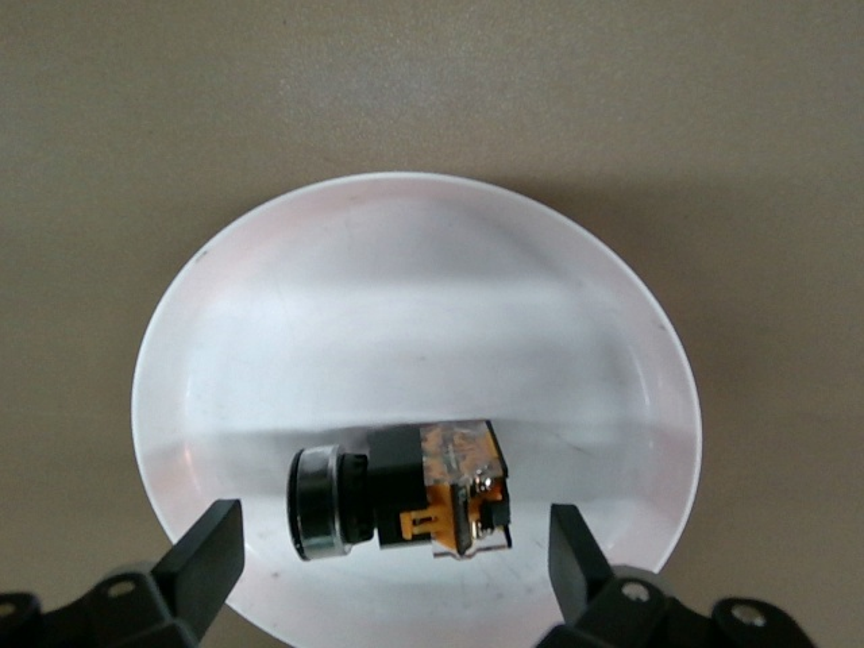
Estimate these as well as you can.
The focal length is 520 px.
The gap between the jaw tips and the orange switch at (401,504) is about 0.4 in.
